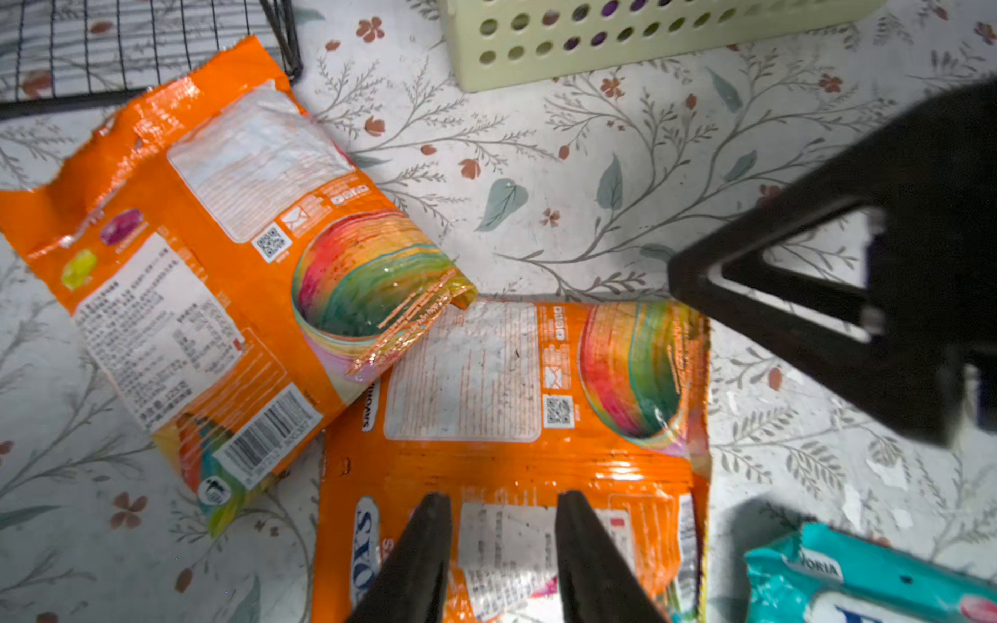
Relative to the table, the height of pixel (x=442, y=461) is 0.026 metres.
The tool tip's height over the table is 0.061 metres.
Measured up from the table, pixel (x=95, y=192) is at 0.022 metres.
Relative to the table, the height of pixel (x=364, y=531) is 0.021 metres.
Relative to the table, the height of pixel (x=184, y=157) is 0.028 metres.
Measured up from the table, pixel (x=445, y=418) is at 0.024 metres.
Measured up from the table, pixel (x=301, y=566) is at 0.000 metres.
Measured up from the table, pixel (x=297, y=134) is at 0.025 metres.
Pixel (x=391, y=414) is 0.018 metres above the table.
